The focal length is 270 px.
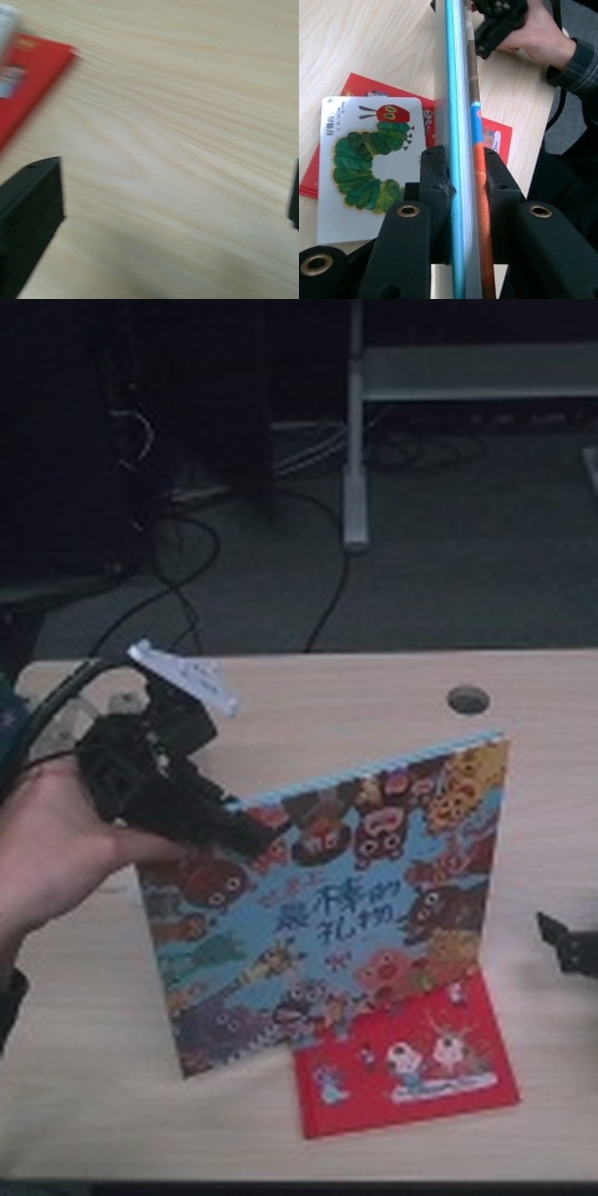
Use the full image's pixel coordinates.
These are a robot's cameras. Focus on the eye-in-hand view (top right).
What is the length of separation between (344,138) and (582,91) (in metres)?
0.364

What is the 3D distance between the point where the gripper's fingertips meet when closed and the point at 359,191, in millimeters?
235

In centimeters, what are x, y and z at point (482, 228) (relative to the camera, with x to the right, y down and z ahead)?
(0.9, 2.2, 7.4)

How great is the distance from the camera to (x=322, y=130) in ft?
1.083

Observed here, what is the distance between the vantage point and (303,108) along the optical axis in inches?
13.54

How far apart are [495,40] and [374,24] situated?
0.643ft

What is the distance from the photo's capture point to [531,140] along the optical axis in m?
0.421

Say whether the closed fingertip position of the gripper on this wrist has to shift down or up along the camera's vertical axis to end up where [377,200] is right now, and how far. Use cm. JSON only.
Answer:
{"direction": "down", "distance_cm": 5.3}

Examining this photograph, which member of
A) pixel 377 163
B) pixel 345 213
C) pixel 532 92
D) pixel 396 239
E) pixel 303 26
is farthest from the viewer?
pixel 532 92

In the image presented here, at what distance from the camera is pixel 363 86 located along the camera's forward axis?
365mm

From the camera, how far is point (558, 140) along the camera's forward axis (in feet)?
4.413

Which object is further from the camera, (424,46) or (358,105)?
(424,46)

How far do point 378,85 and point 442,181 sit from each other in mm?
322

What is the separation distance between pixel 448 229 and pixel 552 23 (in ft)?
1.303

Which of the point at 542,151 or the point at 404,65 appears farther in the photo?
the point at 542,151

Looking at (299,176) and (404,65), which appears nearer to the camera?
(299,176)

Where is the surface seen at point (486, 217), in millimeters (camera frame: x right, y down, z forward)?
(10, 19, 76)

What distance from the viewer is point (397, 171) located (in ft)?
1.096

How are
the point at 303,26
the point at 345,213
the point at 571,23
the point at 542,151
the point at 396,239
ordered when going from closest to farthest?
the point at 396,239
the point at 345,213
the point at 303,26
the point at 542,151
the point at 571,23

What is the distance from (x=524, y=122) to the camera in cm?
42.8

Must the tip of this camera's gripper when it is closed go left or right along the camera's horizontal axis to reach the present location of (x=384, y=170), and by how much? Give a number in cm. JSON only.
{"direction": "left", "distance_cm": 8.3}

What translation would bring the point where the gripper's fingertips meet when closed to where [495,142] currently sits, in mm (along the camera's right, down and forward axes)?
(63, -17, 277)

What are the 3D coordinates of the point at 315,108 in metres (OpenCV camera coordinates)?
(-0.176, -0.054, 0.348)

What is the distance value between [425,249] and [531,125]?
40.0 cm

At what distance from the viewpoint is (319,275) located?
52 millimetres

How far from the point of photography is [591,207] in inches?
17.51

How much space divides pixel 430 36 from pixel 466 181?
406mm
